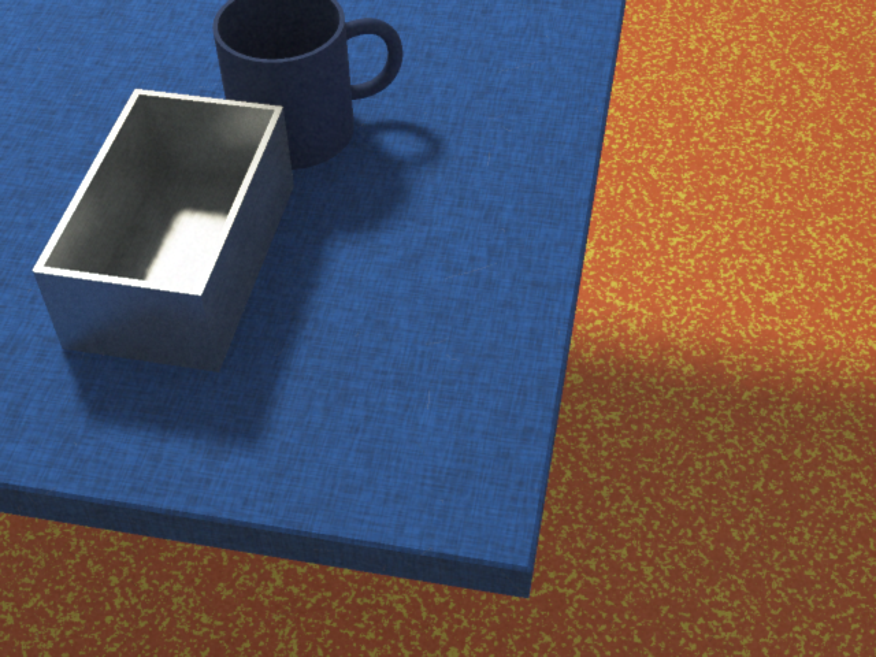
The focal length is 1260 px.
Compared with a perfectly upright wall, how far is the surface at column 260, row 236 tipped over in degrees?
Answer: 0
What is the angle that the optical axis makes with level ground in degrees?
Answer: 49
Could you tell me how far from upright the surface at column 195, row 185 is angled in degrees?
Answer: 90
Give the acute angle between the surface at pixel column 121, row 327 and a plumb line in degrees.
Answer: 0
